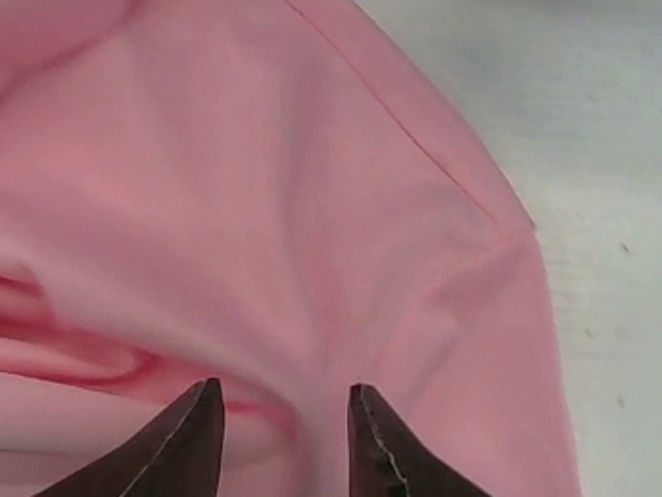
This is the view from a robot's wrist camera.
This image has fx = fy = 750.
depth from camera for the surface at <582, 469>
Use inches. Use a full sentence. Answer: The surface at <582, 469> is at a depth of 8.1 in.
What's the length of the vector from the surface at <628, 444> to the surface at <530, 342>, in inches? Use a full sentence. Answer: A string stretched from the surface at <628, 444> to the surface at <530, 342> would measure 1.6 in.
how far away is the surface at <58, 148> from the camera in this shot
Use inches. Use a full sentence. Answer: From where the picture was taken, the surface at <58, 148> is about 8.3 in away.
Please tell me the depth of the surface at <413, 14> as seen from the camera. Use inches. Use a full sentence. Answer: From where the picture was taken, the surface at <413, 14> is about 8.9 in away.
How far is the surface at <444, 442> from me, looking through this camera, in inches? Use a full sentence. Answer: The picture puts the surface at <444, 442> at a depth of 7.9 in.
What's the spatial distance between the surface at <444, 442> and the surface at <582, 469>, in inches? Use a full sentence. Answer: Between the surface at <444, 442> and the surface at <582, 469>, the distance is 1.6 in.
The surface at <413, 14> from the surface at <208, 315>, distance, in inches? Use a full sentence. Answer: The segment joining the surface at <413, 14> and the surface at <208, 315> has a length of 4.2 in.
